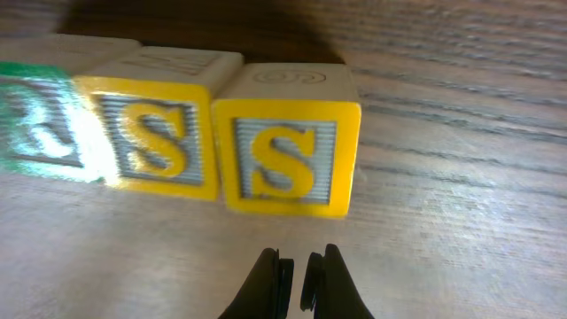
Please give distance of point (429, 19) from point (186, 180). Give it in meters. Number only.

0.074

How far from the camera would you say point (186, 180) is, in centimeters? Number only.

7.1

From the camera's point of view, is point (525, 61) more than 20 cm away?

no

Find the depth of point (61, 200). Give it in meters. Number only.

0.125

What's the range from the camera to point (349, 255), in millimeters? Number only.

121

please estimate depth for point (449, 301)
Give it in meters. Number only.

0.130

